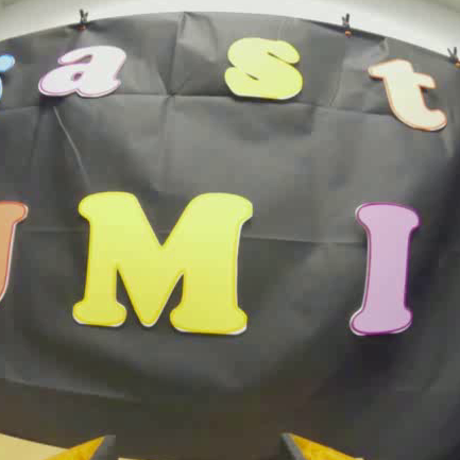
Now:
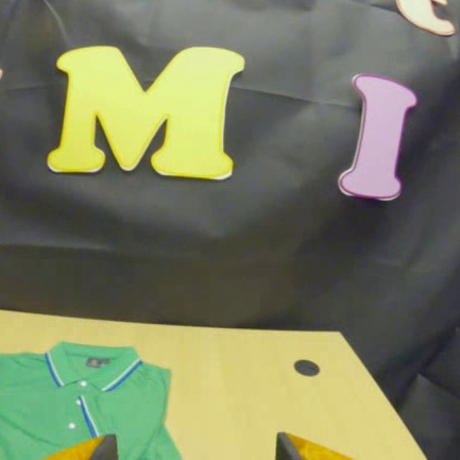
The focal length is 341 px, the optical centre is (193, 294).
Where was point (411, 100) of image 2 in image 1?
[414, 221]
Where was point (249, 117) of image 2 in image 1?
[260, 264]
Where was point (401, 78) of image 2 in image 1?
[401, 197]
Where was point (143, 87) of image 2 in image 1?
[160, 240]
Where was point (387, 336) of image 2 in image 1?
[409, 457]
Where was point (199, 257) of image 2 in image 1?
[219, 405]
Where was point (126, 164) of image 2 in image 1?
[147, 320]
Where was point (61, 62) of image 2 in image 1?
[81, 207]
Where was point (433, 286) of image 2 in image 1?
[453, 401]
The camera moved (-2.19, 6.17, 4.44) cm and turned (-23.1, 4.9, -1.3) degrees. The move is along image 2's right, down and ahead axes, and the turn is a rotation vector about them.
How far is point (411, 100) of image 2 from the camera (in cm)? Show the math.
Same point in image 1: (414, 221)
Lens distortion: too large to triangulate
Estimated depth ≈ 52.9 cm
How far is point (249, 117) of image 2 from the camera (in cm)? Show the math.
Same point in image 1: (260, 264)
Lens distortion: too large to triangulate
Estimated depth ≈ 56.6 cm
